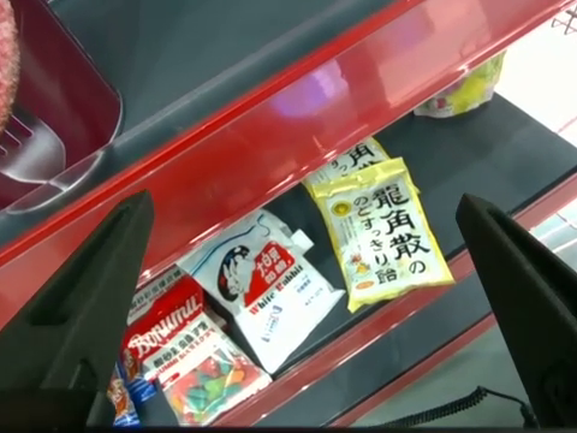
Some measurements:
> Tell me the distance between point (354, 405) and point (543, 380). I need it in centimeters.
About 80.1 cm
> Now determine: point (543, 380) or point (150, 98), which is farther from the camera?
Point (150, 98)
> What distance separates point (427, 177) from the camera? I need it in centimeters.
About 56.1 cm
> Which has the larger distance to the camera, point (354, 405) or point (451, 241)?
Point (354, 405)
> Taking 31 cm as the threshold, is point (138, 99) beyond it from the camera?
No
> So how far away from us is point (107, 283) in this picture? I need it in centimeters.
About 8.8 cm
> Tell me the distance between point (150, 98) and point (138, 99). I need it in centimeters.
About 0.5 cm
